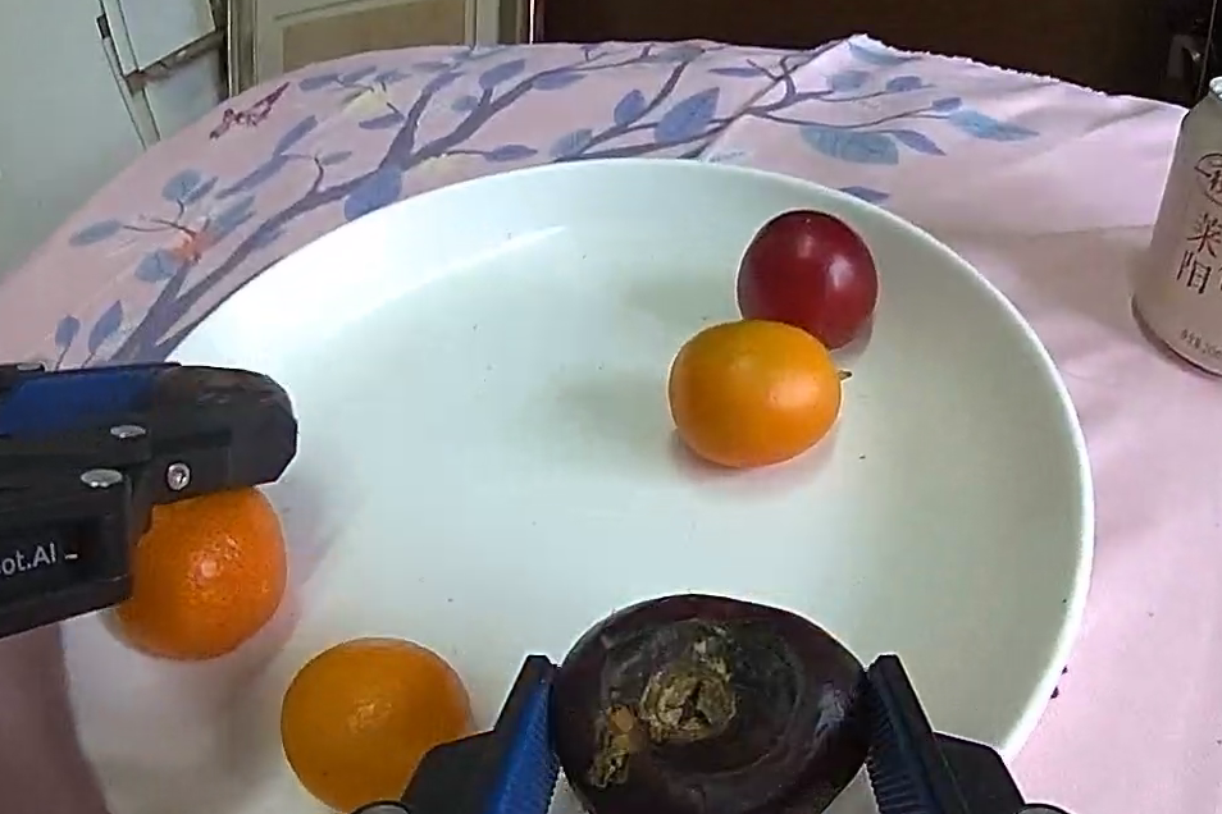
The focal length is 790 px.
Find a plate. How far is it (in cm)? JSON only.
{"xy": [456, 321], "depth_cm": 24.6}
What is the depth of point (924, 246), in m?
0.216
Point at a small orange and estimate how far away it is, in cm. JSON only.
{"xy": [752, 392], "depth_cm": 17.9}
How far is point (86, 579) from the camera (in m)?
0.086
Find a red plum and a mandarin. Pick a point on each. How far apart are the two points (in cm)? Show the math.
Red plum: pixel (806, 277), depth ≈ 20.4 cm
Mandarin: pixel (205, 572), depth ≈ 14.2 cm
Difference in the image plane ≈ 15.2 cm
Depth difference = 20.4 − 14.2 = 6.2 cm
Total distance = √(difference in the image plane² + depth difference²) = √(15.2² + 6.2²) = 16.4 cm
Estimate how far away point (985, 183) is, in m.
0.303
